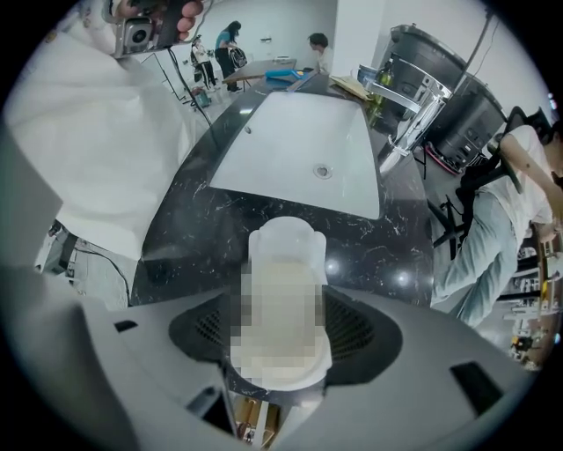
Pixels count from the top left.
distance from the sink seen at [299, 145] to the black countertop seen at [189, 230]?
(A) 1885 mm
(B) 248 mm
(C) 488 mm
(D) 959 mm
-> B
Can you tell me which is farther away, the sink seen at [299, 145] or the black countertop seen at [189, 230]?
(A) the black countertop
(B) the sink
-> B
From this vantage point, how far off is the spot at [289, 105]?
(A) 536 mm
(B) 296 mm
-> B
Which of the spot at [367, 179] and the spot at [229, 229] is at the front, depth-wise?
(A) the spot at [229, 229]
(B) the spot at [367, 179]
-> A
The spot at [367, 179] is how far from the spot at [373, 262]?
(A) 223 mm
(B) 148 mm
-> B
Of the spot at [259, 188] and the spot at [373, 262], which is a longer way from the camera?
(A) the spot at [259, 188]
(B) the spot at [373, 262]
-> A
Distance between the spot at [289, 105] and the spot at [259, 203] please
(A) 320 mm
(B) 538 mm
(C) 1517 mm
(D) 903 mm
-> A
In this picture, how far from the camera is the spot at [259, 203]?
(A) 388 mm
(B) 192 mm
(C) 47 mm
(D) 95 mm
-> B
